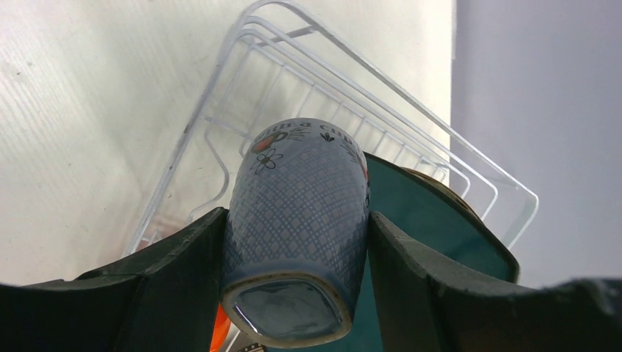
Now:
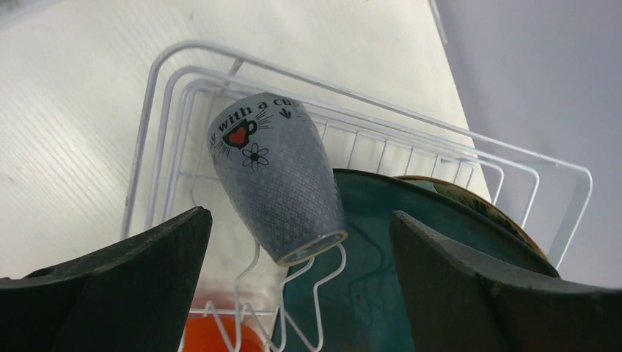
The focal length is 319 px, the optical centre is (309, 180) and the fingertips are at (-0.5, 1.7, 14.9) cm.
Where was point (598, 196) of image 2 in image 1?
[538, 219]
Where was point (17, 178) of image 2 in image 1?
[25, 73]
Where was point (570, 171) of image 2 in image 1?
[524, 194]
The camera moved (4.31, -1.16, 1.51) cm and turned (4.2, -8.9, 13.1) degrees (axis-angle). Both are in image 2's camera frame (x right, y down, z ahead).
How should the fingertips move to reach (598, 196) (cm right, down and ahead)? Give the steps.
Same point in image 1: (538, 219)
Lens distortion: small
Without the rotation = (538, 219) rotated by (-4.2, 8.9, -13.1) degrees = (631, 183)
Shift in x = 631 − 598 = 33 px
Pixels from centre = 631 − 309 = 322 px
Depth = (focal length × move right − pixels from centre × move ahead) / shift = (319 × 4.31 − 322 × 1.51) / 33 = (1374.89 − 486.22) / 33 = 888.67 / 33 = 26.9 cm
Right of the camera ≈ 24.8 cm
Down from the camera ≈ 1.4 cm
Offset = (right, down, depth) − fingertips = (24.8, 1.4, 26.9) − (-0.5, 1.7, 14.9) = (25.3, -0.3, 12.0) cm
Between the fingers? no
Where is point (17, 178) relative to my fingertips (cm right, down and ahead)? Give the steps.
Same point in image 1: (25, 73)
Lens distortion: small
Without the rotation = (25, 73) rotated by (-4.2, 8.9, -13.1) degrees = (95, 162)
Shift in x = 95 − 17 = 78 px
Pixels from centre = 95 − 309 = -214 px
Depth = (focal length × move right − pixels from centre × move ahead) / shift = (319 × 4.31 − (-214) × 1.51) / 78 = (1374.89 − (-323.14)) / 78 = 1698.03 / 78 = 21.8 cm
Right of the camera ≈ -20.3 cm
Down from the camera ≈ -0.1 cm
Offset = (right, down, depth) − fingertips = (-20.3, -0.1, 21.8) − (-0.5, 1.7, 14.9) = (-19.8, -1.8, 6.9) cm
Between the fingers? no
